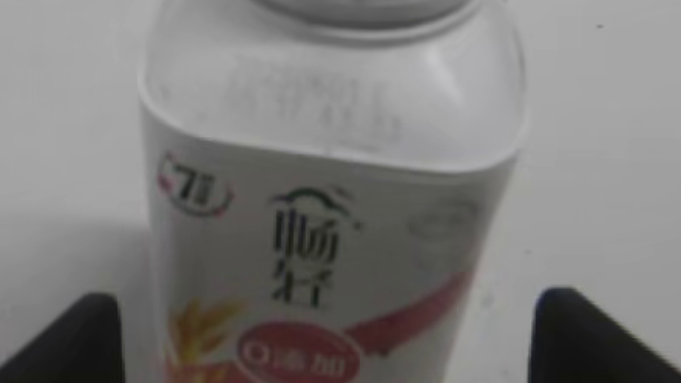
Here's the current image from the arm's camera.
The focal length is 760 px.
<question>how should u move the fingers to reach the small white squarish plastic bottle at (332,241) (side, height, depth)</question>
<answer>right 0.001 metres, then up 0.021 metres, then back 0.003 metres</answer>
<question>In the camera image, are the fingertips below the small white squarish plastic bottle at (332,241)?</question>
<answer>yes</answer>
